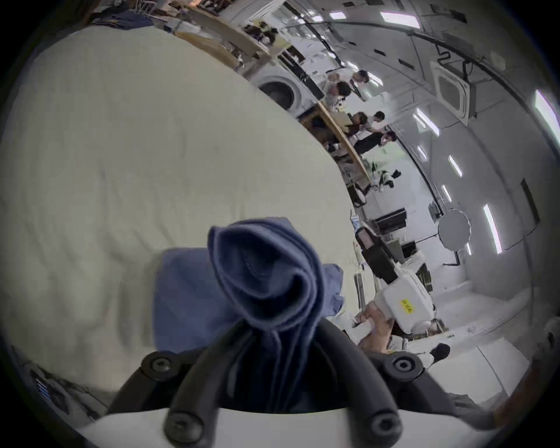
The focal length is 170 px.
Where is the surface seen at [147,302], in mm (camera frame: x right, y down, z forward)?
(-152, 89, 137)

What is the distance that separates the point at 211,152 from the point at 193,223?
165mm

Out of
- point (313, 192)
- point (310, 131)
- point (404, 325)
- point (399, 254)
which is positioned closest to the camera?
point (404, 325)

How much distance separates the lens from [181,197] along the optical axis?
22.3 cm

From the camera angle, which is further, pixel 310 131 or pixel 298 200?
pixel 310 131

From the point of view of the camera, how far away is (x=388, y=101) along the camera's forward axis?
4425 mm

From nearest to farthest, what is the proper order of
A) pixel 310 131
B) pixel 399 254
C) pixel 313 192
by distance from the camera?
1. pixel 313 192
2. pixel 310 131
3. pixel 399 254

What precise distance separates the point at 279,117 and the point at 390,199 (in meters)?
4.861

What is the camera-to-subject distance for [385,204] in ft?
14.277

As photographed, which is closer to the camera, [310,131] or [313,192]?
[313,192]

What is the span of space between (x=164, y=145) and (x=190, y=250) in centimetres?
18.9

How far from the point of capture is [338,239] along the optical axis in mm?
668

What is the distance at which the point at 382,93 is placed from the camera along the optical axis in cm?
451.4

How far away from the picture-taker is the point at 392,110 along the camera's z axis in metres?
4.638

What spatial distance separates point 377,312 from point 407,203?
528.1 centimetres

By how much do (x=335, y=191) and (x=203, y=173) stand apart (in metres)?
0.801

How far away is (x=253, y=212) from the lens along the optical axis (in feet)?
1.099

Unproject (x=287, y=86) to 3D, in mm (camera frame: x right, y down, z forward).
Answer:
(62, -1160, 1082)

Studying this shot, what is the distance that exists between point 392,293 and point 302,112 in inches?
63.85

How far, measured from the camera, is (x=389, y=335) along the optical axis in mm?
234

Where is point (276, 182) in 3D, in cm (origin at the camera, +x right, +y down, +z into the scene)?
(-1.2, -11.5, 44.7)

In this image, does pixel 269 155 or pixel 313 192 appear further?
pixel 313 192

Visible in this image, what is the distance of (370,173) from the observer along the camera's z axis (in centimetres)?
395.3
